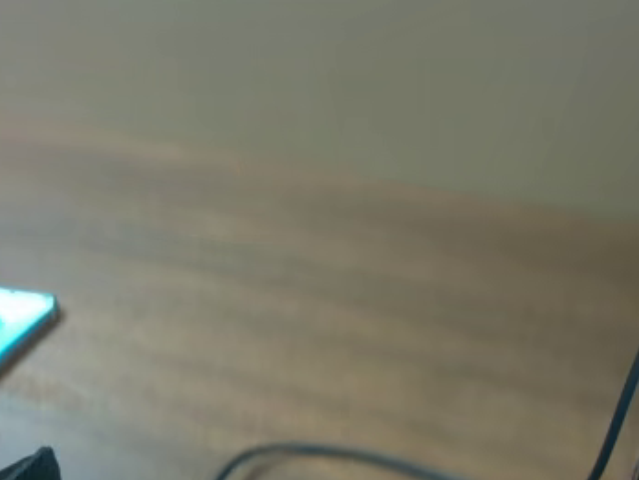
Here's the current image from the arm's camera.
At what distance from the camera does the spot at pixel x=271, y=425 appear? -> Depth: 12.4 inches.
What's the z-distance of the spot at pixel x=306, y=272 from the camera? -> About 17.8 inches from the camera.
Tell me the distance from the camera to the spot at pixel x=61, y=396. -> Maybe 13.0 inches.
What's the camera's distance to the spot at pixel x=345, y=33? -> Depth: 22.5 inches.
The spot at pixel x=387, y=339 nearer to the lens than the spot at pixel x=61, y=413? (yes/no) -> No
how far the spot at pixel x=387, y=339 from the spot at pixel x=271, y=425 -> Estimated: 4.1 inches.
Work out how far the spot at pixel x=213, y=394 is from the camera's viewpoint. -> 13.2 inches from the camera.
